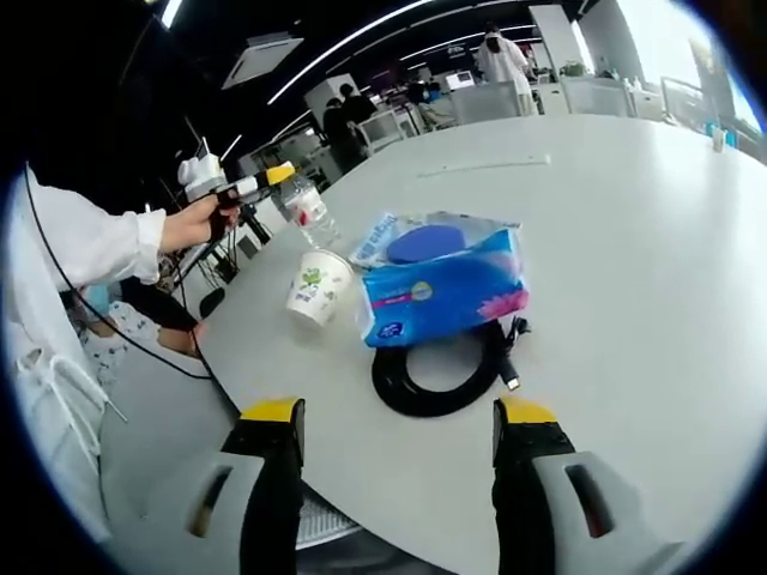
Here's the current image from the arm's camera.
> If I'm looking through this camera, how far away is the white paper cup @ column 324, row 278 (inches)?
Roughly 10.8 in.
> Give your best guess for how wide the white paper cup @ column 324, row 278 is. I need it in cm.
Around 5.6 cm across.
